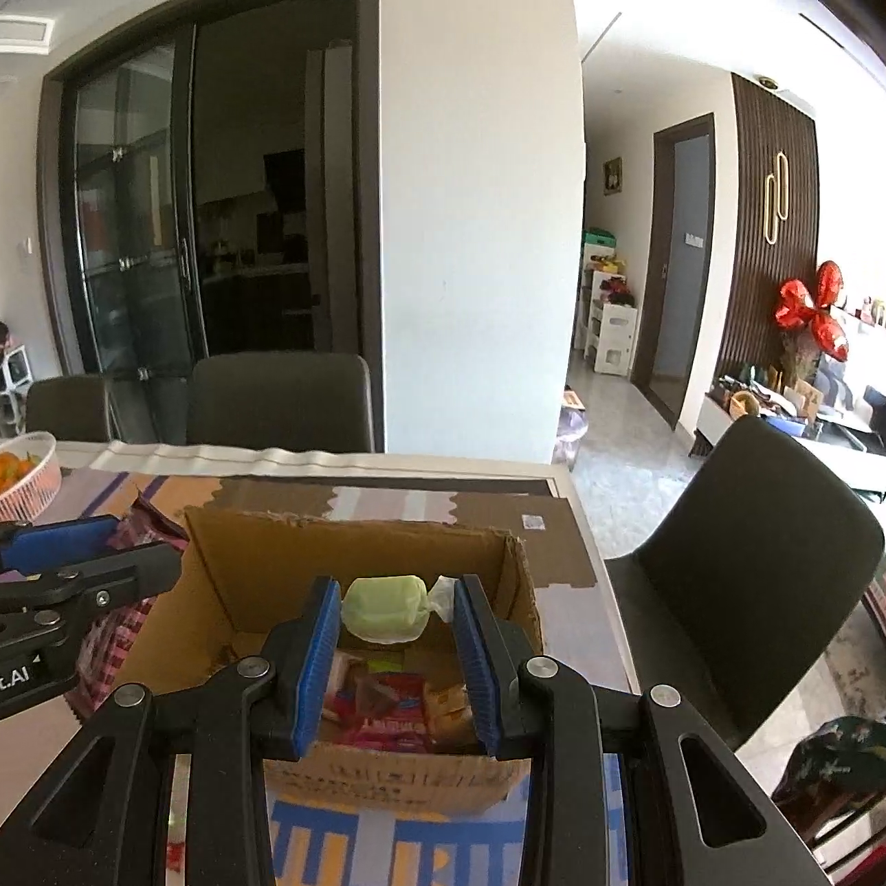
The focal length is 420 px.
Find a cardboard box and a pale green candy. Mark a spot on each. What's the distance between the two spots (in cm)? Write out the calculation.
Cardboard box: pixel (250, 566), depth ~ 29.5 cm
Pale green candy: pixel (383, 609), depth ~ 11.4 cm
Gap across the image ~ 10.8 cm
Depth gap = 29.5 - 11.4 = 18.1 cm
Distance = sqrt(gap across the image**2 + depth gap**2) = sqrt(10.8**2 + 18.1**2) = 21.1 cm
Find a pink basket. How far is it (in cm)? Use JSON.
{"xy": [32, 497], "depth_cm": 47.6}
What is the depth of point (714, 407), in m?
1.752
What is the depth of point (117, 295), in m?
1.424
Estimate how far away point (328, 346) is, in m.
1.594
